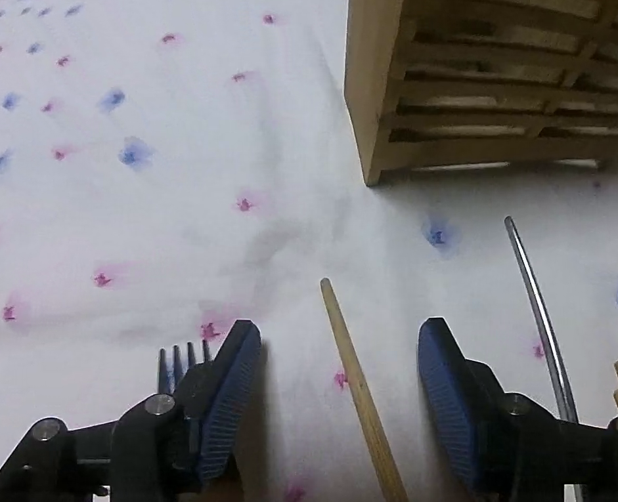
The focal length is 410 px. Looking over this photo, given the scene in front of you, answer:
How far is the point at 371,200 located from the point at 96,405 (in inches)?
5.11

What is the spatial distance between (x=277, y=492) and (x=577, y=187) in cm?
18.5

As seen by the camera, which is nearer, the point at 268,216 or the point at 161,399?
the point at 161,399

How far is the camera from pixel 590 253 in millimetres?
151

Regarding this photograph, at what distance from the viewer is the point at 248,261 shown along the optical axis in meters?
0.146

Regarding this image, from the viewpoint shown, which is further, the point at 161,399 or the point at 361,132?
the point at 361,132

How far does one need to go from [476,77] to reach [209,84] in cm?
12.6

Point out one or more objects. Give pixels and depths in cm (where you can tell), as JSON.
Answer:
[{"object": "flowered tablecloth", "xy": [106, 163], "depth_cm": 16.2}, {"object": "single wooden chopstick", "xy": [362, 399], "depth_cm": 12.7}, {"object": "fork", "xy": [180, 367]}, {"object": "metal chopstick", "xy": [539, 308], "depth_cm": 14.0}, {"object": "wooden utensil holder", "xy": [513, 44], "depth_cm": 9.8}]

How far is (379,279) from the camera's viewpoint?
0.144 metres

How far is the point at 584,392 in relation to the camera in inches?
4.96

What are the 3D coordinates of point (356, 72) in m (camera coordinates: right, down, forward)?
(0.018, -0.071, 0.149)

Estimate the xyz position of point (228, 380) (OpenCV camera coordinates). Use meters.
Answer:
(-0.020, 0.032, 0.095)

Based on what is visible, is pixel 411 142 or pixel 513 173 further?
pixel 513 173

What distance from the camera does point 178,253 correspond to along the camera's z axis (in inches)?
5.75

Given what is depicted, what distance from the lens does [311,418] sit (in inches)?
4.90

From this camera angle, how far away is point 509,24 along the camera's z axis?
0.091 meters

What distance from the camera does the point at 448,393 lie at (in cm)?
8.9

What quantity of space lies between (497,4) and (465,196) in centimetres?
8.8
